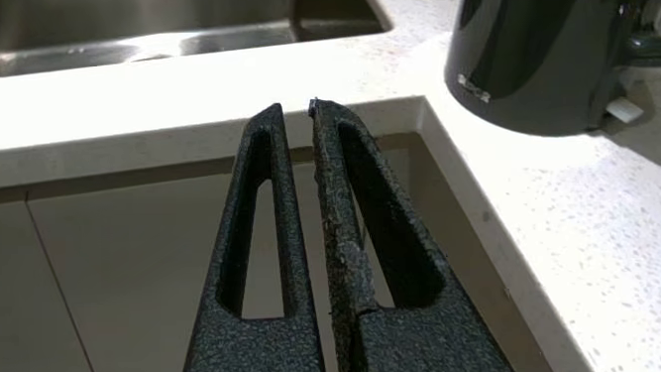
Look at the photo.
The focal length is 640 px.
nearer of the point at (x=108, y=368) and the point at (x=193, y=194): the point at (x=193, y=194)
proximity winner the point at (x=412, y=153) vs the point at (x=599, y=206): the point at (x=599, y=206)
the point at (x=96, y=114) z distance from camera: 50.9 cm
